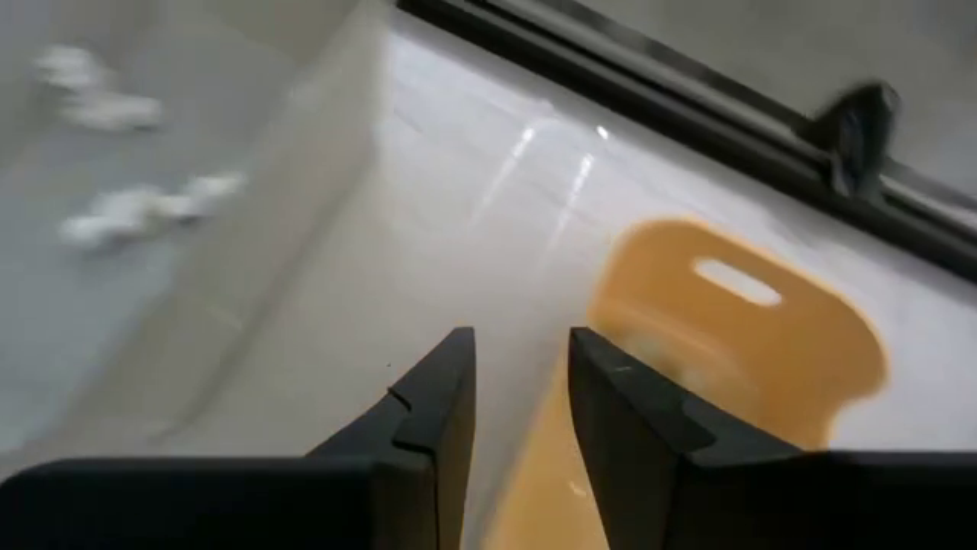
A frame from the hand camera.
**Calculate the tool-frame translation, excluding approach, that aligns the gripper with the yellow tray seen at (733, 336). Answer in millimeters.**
Aligning the claw with the yellow tray seen at (733, 336) in the gripper's own frame takes 91 millimeters right and 40 millimeters down.

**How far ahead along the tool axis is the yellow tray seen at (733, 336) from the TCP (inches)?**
Around 3.4 inches to go.

